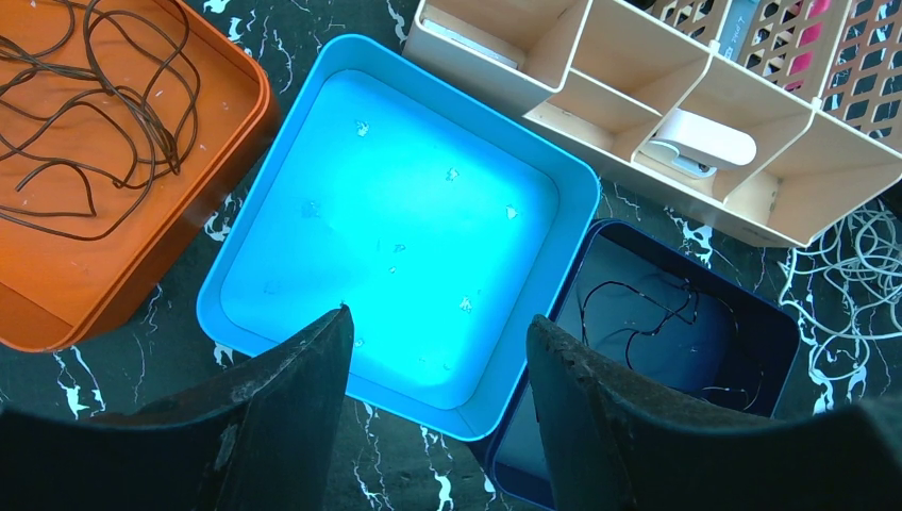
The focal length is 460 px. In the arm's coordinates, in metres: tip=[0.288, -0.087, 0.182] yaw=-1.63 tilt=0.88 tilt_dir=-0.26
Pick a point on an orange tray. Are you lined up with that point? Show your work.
Orange tray: pixel (77, 284)
Going straight down, the gripper lands at: (379, 281)
Gap right in the picture ~ -0.179 m
Gap up in the picture ~ -0.001 m
Picture right, in the arm's axes = (cos(yaw), sin(yaw)) = (cos(-1.63), sin(-1.63)) = (-0.059, -0.998)
Picture up, in the arm's axes = (-sin(yaw), cos(yaw)) = (0.998, -0.059)
Move = gap right * picture right + gap up * picture up = -0.179 * (-0.059, -0.998) + (-0.001) * (0.998, -0.059) = (0.010, 0.179) m
Target = tip + move = (0.288, -0.087) + (0.010, 0.179) = (0.298, 0.092) m
Distance to move = sqrt(0.010**2 + 0.179**2) = 0.179 m
Lined up (within 0.02 m)? 0.179 >= 0.02, so no
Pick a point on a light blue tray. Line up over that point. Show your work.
Light blue tray: pixel (418, 212)
Going straight down, the gripper lands at: (379, 281)
Gap right in the picture ~ 0.026 m
Gap up in the picture ~ 0.047 m
Picture right, in the arm's axes = (cos(yaw), sin(yaw)) = (cos(-1.63), sin(-1.63)) = (-0.059, -0.998)
Picture up, in the arm's axes = (-sin(yaw), cos(yaw)) = (0.998, -0.059)
Move = gap right * picture right + gap up * picture up = 0.026 * (-0.059, -0.998) + 0.047 * (0.998, -0.059) = (0.045, -0.029) m
Target = tip + move = (0.288, -0.087) + (0.045, -0.029) = (0.333, -0.116) m
Distance to move = sqrt(0.045**2 + (-0.029)**2) = 0.054 m
Lined up before the move (within 0.02 m)? 0.054 >= 0.02, so no
